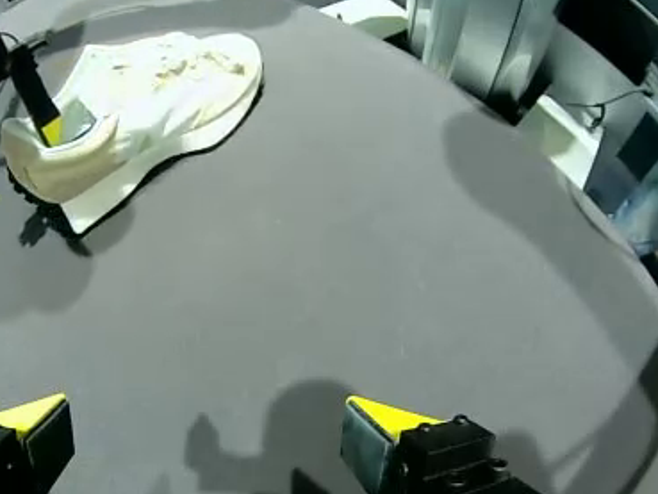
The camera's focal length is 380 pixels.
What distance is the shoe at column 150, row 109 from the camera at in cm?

27.8cm.

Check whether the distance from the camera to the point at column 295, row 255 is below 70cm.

Yes.

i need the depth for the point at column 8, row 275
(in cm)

25.9cm.

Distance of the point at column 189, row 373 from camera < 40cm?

Yes.

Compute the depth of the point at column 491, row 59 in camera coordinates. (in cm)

68.9cm.

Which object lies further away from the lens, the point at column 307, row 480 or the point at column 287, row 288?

The point at column 287, row 288.

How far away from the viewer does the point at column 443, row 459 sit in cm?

7.3cm.

